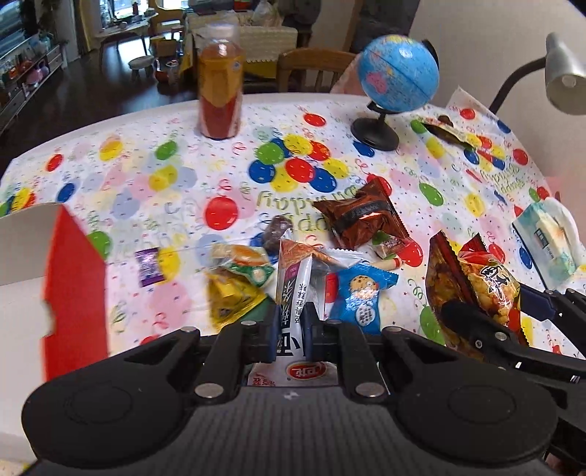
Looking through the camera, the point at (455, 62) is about 27.7 inches away.
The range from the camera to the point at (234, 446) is 1.7 inches.
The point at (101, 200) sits 12.2 inches from the camera.
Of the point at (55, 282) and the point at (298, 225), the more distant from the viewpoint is the point at (298, 225).
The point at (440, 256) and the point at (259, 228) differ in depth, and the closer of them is the point at (440, 256).
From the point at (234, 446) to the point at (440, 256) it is 6.6 inches.
